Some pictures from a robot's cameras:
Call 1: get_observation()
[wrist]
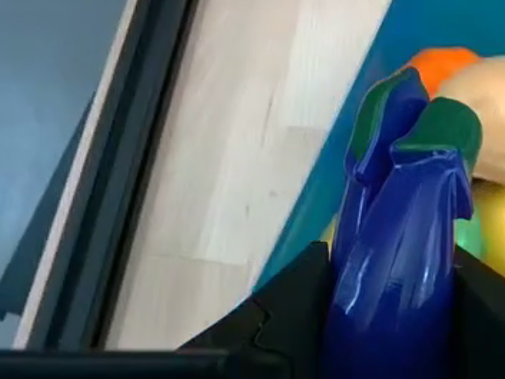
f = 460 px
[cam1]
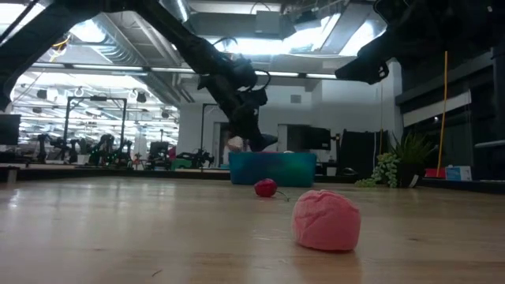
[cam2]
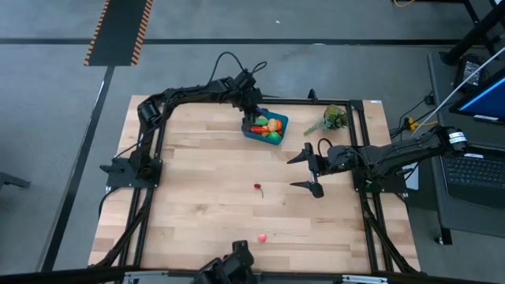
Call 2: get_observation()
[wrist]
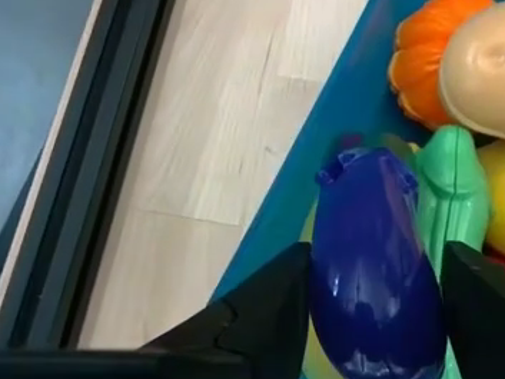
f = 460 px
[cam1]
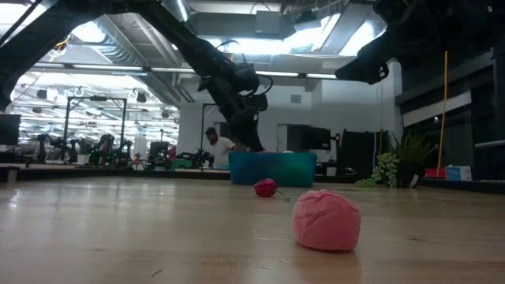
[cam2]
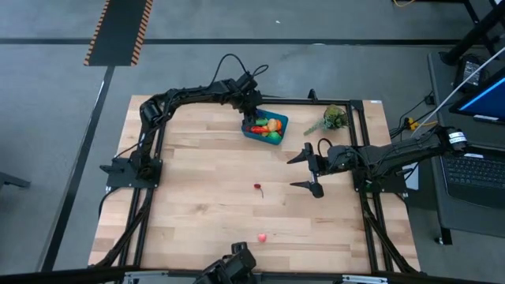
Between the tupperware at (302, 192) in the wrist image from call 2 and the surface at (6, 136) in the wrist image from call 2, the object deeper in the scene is the surface at (6, 136) in the wrist image from call 2.
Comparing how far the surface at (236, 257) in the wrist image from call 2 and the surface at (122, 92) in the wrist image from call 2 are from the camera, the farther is the surface at (122, 92) in the wrist image from call 2.
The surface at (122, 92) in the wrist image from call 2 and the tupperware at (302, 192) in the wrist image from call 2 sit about 0.09 m from each other.
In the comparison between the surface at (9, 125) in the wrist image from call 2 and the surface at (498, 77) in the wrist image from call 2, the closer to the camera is the surface at (498, 77) in the wrist image from call 2.
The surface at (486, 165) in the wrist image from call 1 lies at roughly 0.13 m from the camera.
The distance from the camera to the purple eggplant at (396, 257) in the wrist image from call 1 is 0.08 m.
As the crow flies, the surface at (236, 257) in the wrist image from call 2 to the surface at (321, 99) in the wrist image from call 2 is 0.05 m.
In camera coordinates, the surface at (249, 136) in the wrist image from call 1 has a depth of 0.21 m.
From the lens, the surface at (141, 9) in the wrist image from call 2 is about 0.19 m away.
